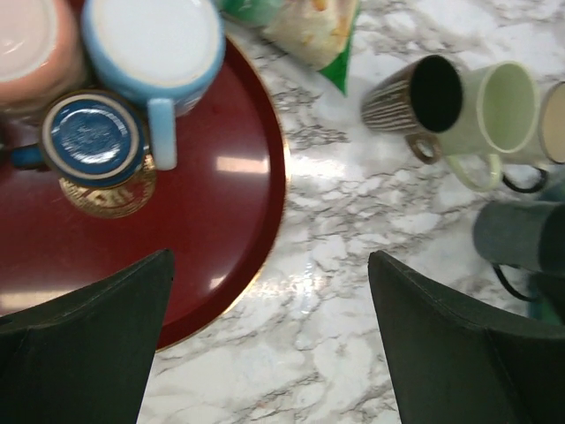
Q1. I'm trying to figure out which is farther from the gripper's fingertips, the pink cup at (41, 56) or the blue cup at (93, 140). Which is it?
A. the pink cup B. the blue cup
A1. A.

Q2. If the robot picked up the blue cup at (93, 140), which horizontal direction would it need to carry it to reach the mug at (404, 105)?
A. right B. left
A2. A.

Q3. i need to know: does the pink cup at (41, 56) go farther from the camera or closer to the camera when it's moved to the mug?
A. farther B. closer
A3. A.

